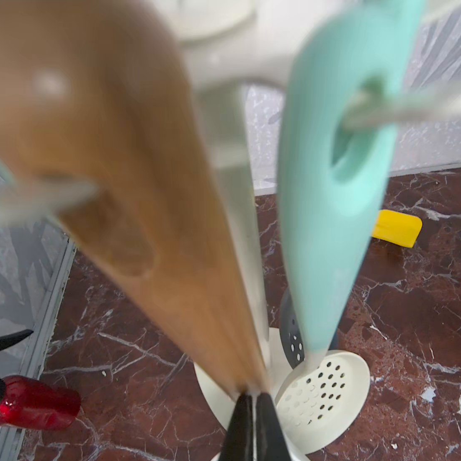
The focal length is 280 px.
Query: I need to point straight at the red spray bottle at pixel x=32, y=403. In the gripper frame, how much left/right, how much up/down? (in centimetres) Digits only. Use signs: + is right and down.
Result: -26.0, 20.6
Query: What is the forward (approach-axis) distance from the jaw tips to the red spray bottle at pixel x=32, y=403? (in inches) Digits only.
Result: 6.0
